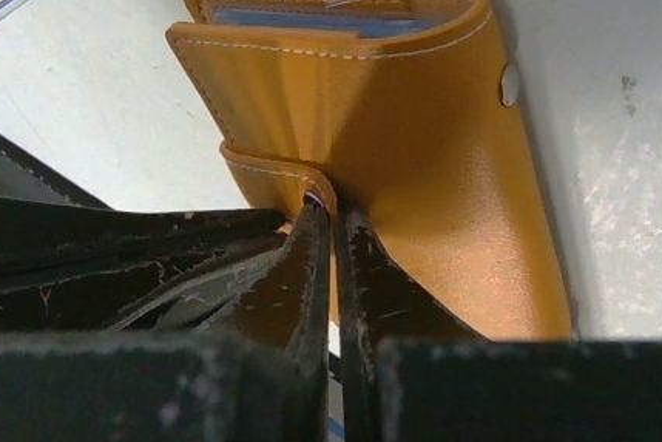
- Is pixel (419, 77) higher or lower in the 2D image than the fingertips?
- higher
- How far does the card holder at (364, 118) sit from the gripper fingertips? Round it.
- ~4 cm
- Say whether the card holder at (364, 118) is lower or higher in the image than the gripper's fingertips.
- higher
